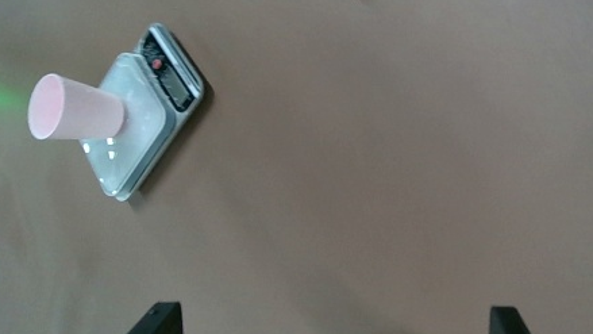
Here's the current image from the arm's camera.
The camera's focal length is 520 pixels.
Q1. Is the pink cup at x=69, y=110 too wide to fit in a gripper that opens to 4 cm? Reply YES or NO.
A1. YES

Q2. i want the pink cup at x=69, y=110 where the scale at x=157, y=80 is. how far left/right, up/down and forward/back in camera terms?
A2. right by 7.1 cm, up by 4.0 cm and forward by 7.0 cm

